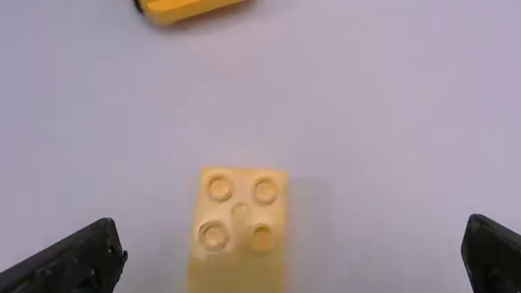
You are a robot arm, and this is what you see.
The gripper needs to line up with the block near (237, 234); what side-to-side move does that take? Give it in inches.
left by 0.7
